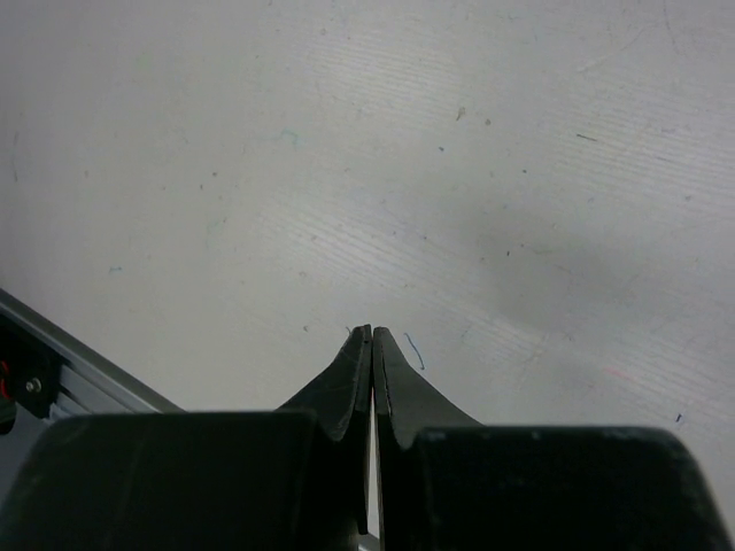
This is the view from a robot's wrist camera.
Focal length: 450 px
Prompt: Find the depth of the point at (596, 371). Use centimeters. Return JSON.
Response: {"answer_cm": 22.7}

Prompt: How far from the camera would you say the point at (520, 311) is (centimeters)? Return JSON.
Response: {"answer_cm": 23.7}

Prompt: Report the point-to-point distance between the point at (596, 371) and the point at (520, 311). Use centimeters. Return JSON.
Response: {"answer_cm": 4.7}

